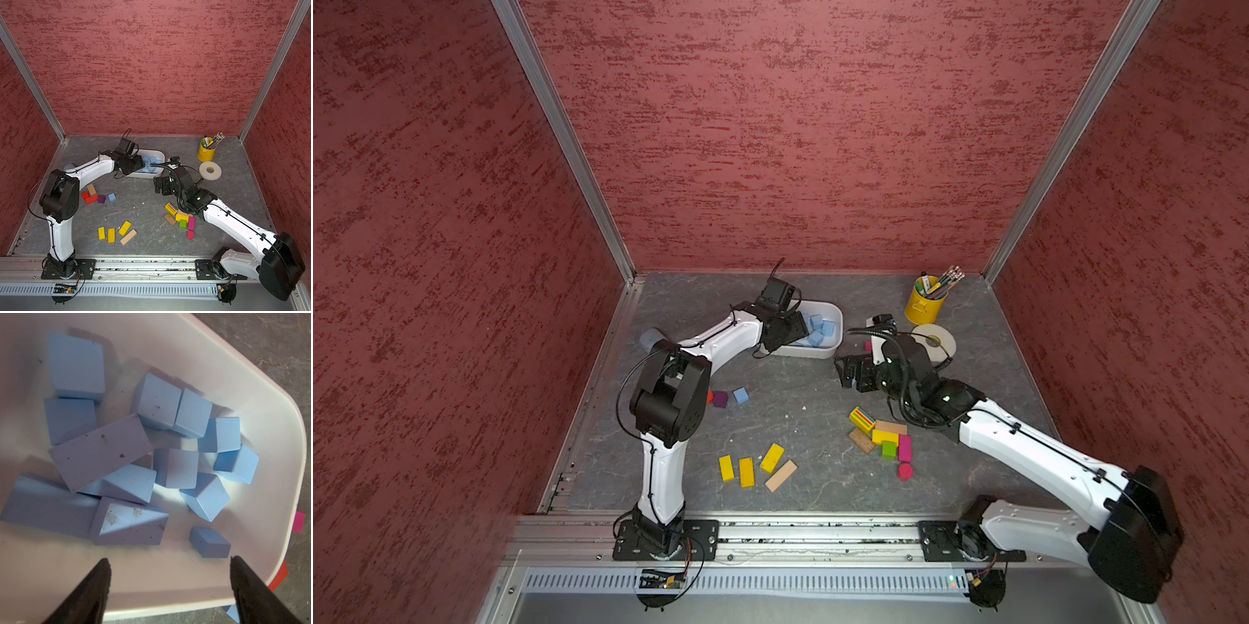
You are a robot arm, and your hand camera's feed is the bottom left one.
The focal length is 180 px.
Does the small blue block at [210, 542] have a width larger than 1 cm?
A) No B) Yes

B

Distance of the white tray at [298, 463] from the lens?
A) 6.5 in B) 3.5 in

A

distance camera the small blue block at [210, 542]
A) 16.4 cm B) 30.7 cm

A

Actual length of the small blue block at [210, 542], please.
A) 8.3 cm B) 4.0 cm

B

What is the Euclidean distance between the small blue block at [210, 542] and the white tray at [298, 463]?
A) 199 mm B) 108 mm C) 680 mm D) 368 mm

B

